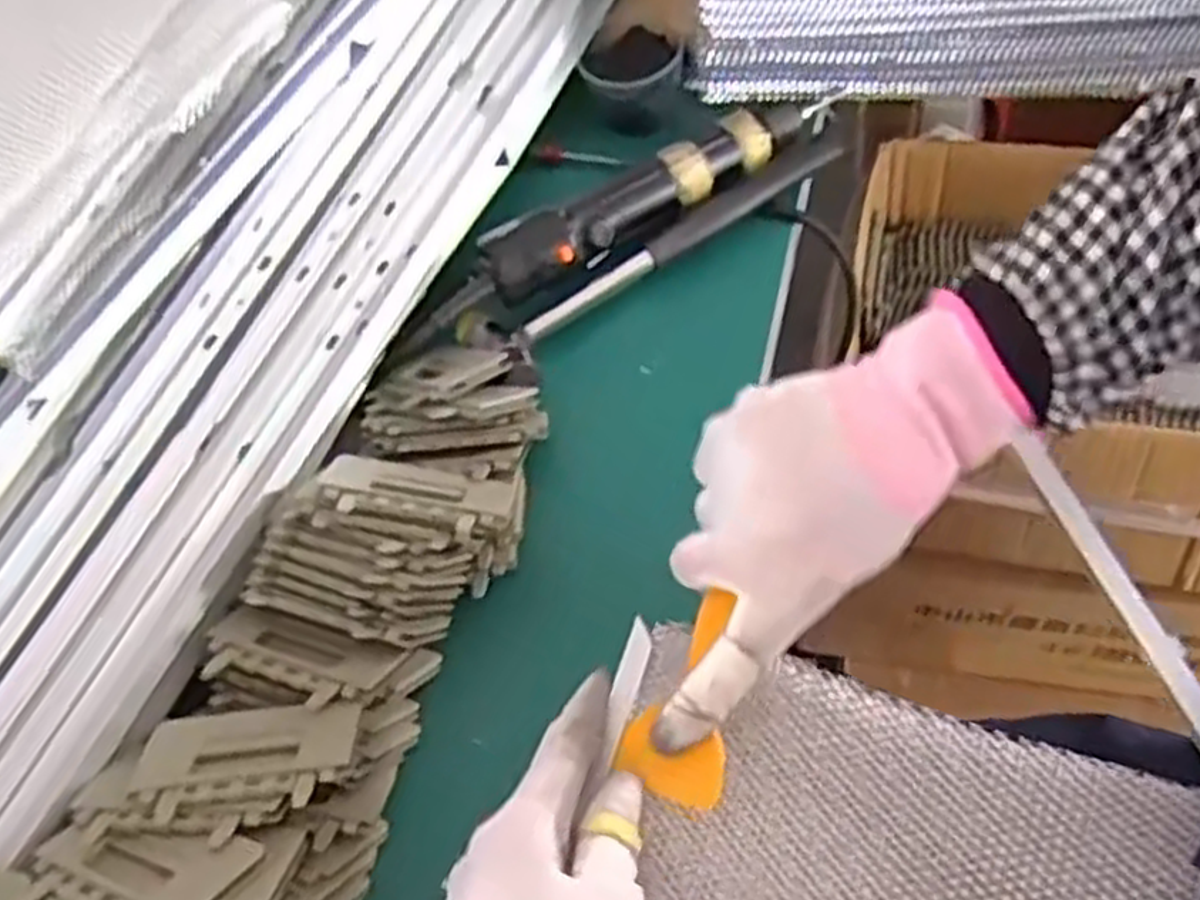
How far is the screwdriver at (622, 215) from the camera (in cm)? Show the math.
Edges: (476, 277), (801, 106)
Physical size across the line of sight ≈ 20.8 cm
Size in pixels = √((801 - 476)² + (277 - 106)²) = 367 px
Focal length ≈ 1020 px
Distance = focal length × physical size / size in pixels = 1020 × 20.8 / 367 = 57.8 cm
